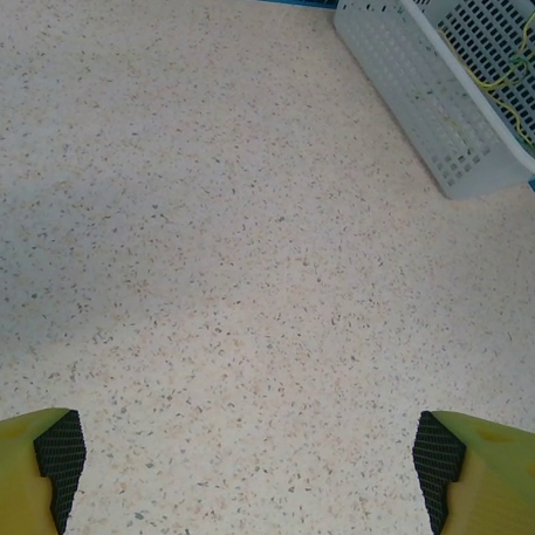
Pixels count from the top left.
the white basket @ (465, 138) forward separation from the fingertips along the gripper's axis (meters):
0.363
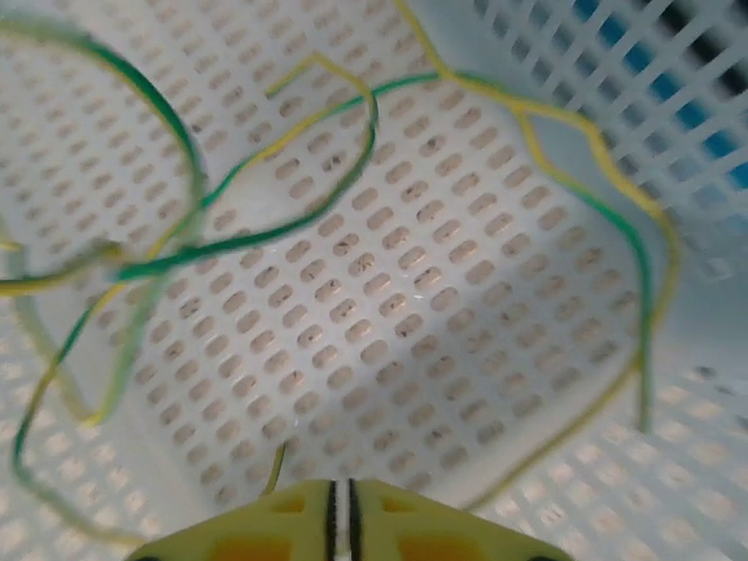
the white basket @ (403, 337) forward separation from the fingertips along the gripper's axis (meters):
0.093
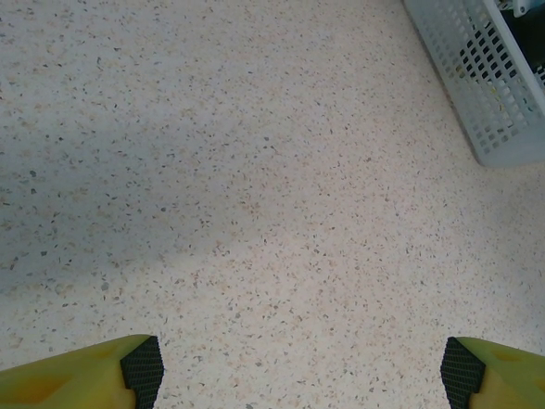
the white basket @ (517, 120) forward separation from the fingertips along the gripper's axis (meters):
0.333
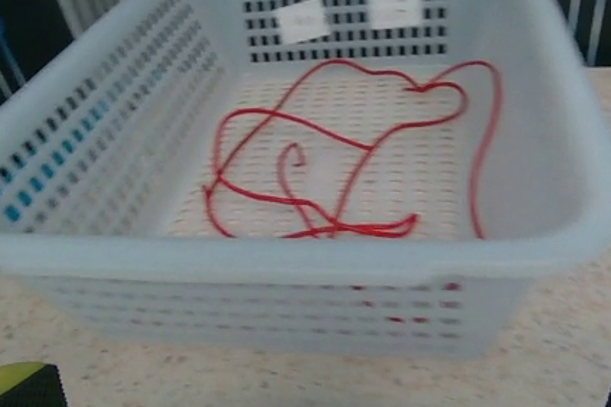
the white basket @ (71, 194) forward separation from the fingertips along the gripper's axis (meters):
0.187
